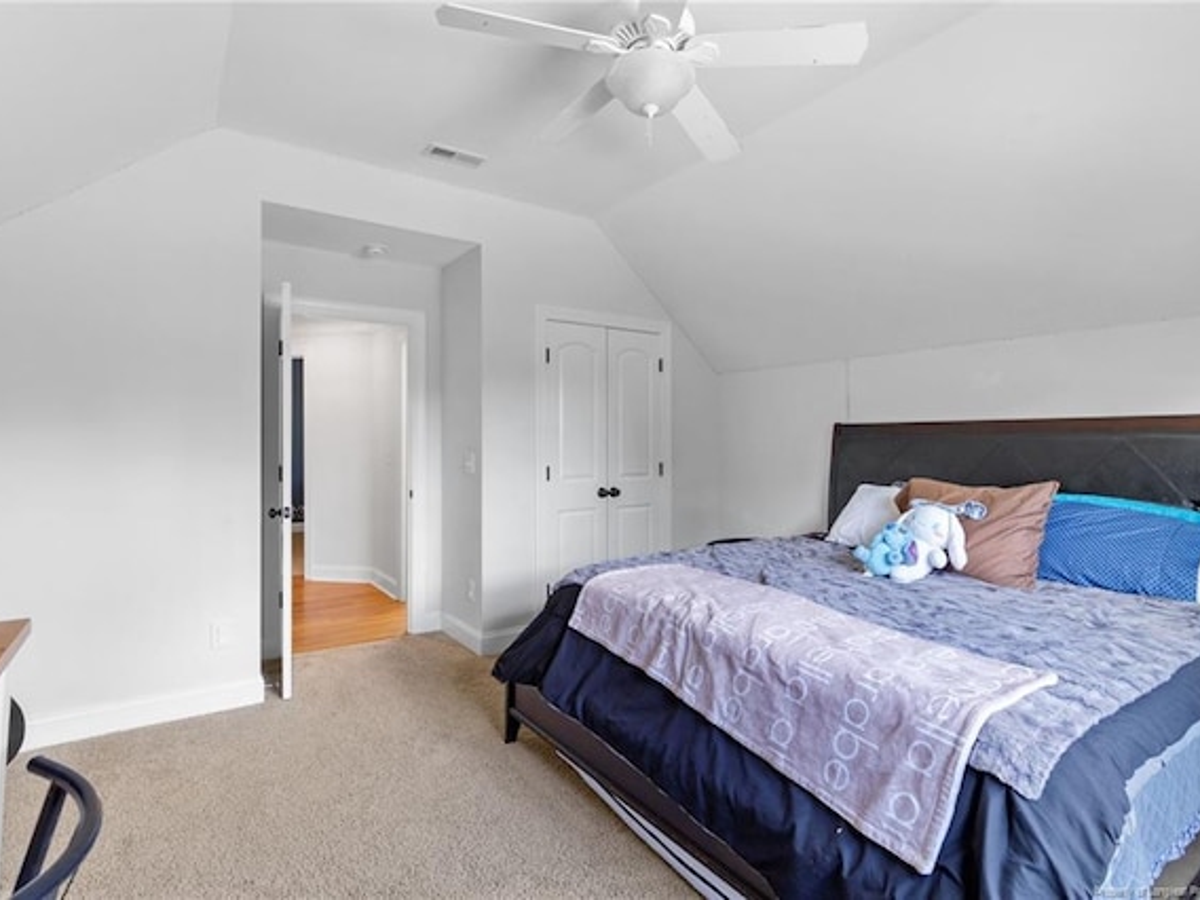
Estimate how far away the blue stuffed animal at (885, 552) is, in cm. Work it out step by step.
Endpoints: (862, 570), (911, 533)
Physical span: about 25.0 cm
Span in the image = sqrt((911 - 862)^2 + (570 - 533)^2) = 61 px
Focal length: about 670 px
Depth = focal length * physical span / span in the image = 670 * 25.0 / 61 = 274.6 cm
